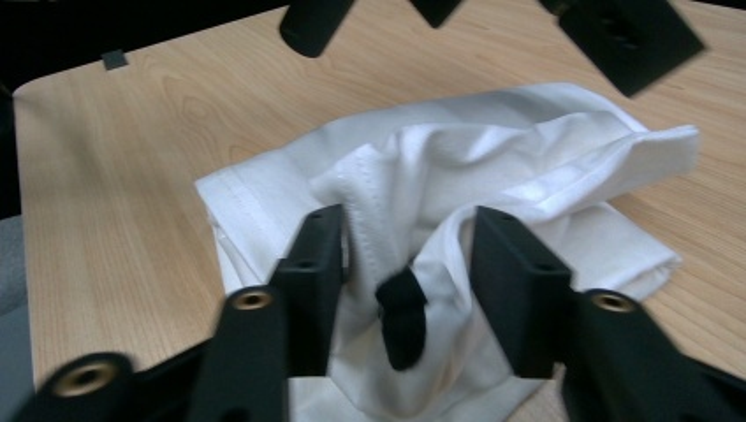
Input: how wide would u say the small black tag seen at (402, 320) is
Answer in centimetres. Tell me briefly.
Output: The estimated width of the small black tag seen at (402, 320) is 1.1 centimetres.
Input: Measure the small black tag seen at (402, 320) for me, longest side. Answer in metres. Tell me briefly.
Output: The longest measurement of the small black tag seen at (402, 320) is around 0.023 metres.
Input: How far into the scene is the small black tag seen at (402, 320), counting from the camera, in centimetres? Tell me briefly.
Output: The small black tag seen at (402, 320) has a depth from the camera of 9.4 centimetres.
